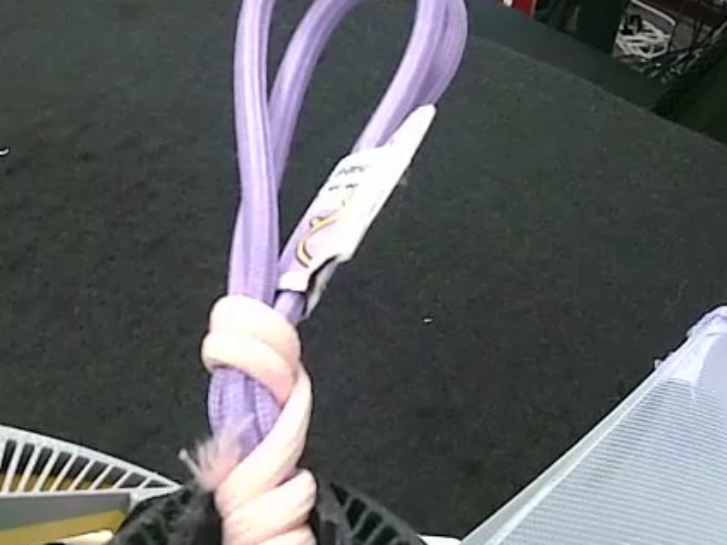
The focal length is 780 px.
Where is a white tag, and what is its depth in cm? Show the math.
Location: (353, 196)
Edges: (326, 182), (376, 214)
Span in the image = sqrt((376 - 326)**2 + (214 - 182)**2) = 59 px
Actual span ~ 1.0 cm
Depth = focal length * actual span / span in the image = 780 * 1.0 / 59 = 13.2 cm
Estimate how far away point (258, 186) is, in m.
0.131
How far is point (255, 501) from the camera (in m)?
0.123
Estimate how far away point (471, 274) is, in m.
0.332
